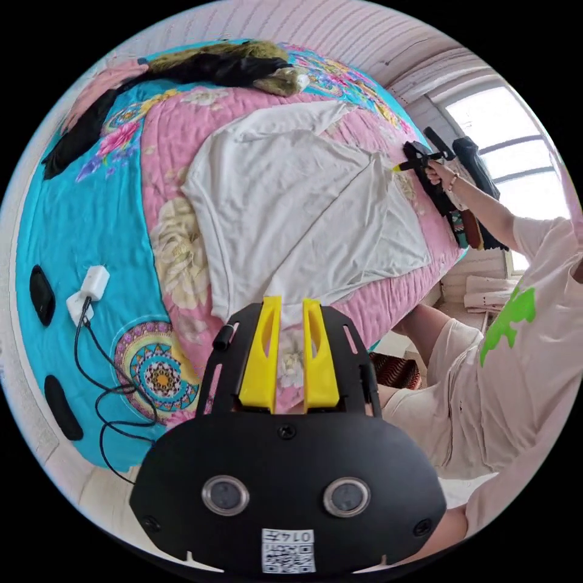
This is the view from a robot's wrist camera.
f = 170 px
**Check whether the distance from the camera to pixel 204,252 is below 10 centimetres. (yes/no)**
No

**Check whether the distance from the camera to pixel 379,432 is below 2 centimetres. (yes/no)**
No

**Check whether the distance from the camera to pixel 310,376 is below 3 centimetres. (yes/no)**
No

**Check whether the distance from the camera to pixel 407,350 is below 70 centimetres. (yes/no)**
No

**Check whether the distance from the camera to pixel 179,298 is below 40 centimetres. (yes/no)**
Yes

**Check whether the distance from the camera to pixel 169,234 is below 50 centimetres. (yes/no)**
Yes

